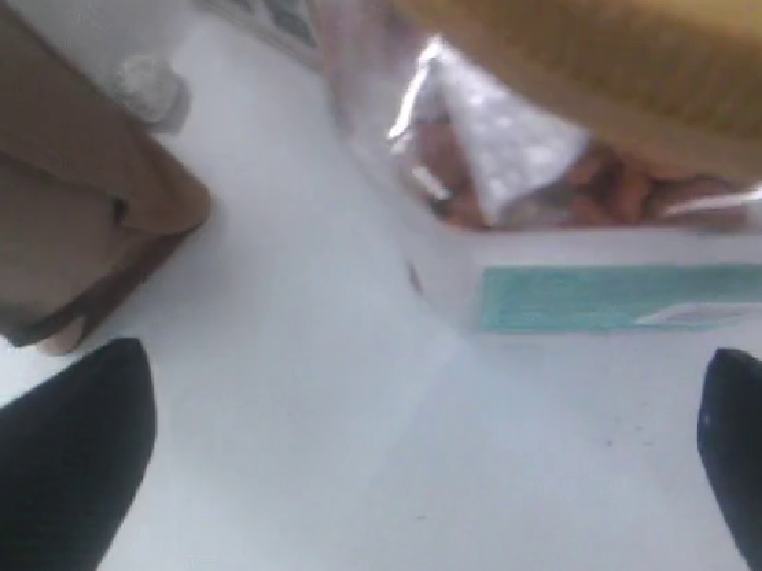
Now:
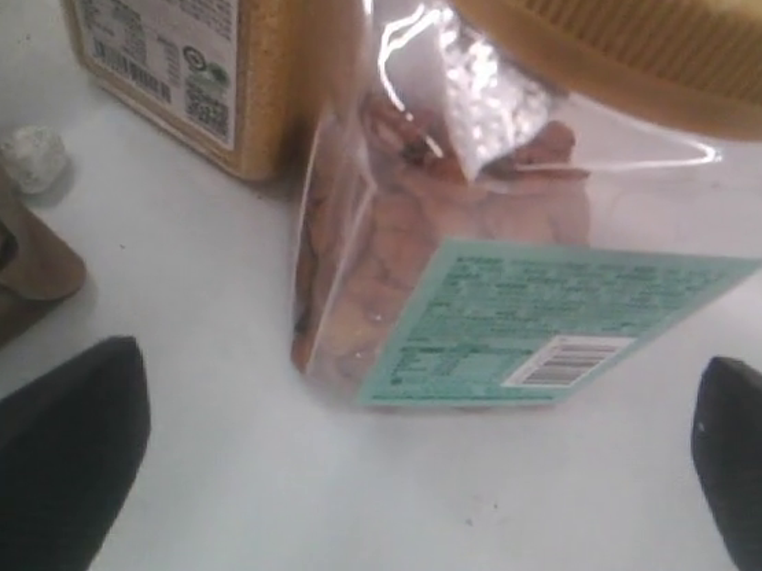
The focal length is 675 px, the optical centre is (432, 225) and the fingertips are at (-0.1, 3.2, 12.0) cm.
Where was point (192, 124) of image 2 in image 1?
[282, 35]
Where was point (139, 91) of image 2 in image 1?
[226, 4]
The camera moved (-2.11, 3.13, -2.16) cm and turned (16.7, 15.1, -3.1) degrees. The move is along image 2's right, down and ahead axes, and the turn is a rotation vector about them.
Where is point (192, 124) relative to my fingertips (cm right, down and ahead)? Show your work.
Same point in image 1: (282, 35)
Lens distortion: small
With the camera's turn undone = (282, 35) rotated by (-16.7, -15.1, 3.1) degrees = (95, 216)
Shift in x = 95 - 192 = -97 px
Pixels from centre = 95 - 432 = -337 px
Depth = (focal length · move right - pixels from centre · move ahead) / shift = (675 · (-2.11) - (-337) · (-2.16)) / (-97) = (-1424.25 - 727.92) / (-97) = -2152.17 / (-97) = 22.2 cm
Right of the camera = (x - centre x) · depth / focal length = (192 - 432) · 22.2 / 675 = -7.9 cm
Down from the camera = (y - centre y) · depth / focal length = (124 - 225) · 22.2 / 675 = -3.3 cm
From the fingertips = (right, down, depth) - fingertips = (-7.9, -3.3, 22.2) - (-0.1, 3.2, 12.0) = (-7.8, -6.5, 10.2) cm
Is that point where the fingertips would close? no
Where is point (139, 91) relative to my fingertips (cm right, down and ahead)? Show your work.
Same point in image 1: (226, 4)
Lens distortion: small
With the camera's turn undone = (226, 4) rotated by (-16.7, -15.1, 3.1) degrees = (36, 179)
Shift in x = 36 - 139 = -103 px
Pixels from centre = 36 - 432 = -396 px
Depth = (focal length · move right - pixels from centre · move ahead) / shift = (675 · (-2.11) - (-396) · (-2.16)) / (-103) = (-1424.25 - 855.36) / (-103) = -2279.61 / (-103) = 22.1 cm
Right of the camera = (x - centre x) · depth / focal length = (139 - 432) · 22.1 / 675 = -9.6 cm
Down from the camera = (y - centre y) · depth / focal length = (91 - 225) · 22.1 / 675 = -4.4 cm
From the fingertips = (right, down, depth) - fingertips = (-9.6, -4.4, 22.1) - (-0.1, 3.2, 12.0) = (-9.5, -7.6, 10.1) cm
Is that point where the fingertips would close? no
